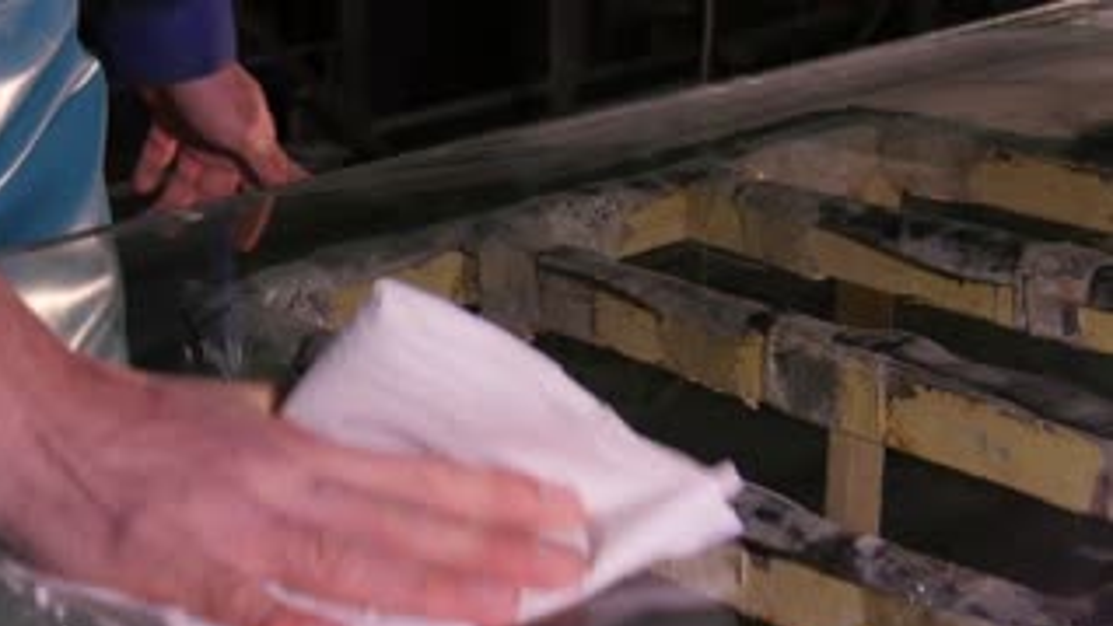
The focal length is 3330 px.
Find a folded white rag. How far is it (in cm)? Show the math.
Position in the image: (467, 421)
Opposite edges: (12, 582), (621, 421)
Size in the image = √((621 − 12)² + (582 − 421)²) = 630 px
Actual size ≈ 21.0 cm
Distance = focal length × actual size ÷ size in the image = 3330 × 21.0 ÷ 630 = 111.0 cm
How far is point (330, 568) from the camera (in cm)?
101.5
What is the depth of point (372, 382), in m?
1.13
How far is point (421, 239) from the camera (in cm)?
137.2
